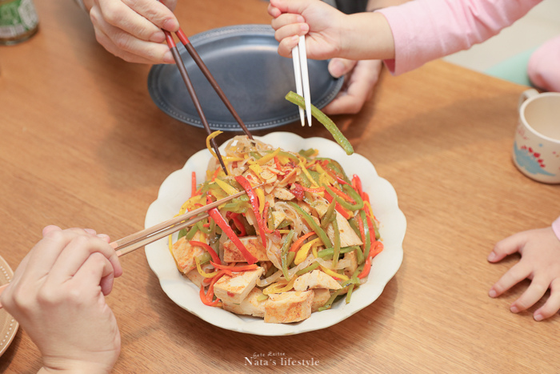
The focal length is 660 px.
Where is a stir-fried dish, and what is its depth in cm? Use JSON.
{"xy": [277, 234], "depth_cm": 65.3}
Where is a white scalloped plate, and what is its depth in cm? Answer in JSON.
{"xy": [318, 319], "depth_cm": 62.7}
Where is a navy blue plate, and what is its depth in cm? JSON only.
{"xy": [239, 81], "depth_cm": 84.6}
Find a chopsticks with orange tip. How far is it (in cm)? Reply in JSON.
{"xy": [192, 87], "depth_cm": 68.1}
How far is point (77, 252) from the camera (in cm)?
54.9
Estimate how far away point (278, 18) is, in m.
0.749
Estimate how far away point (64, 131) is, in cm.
88.8
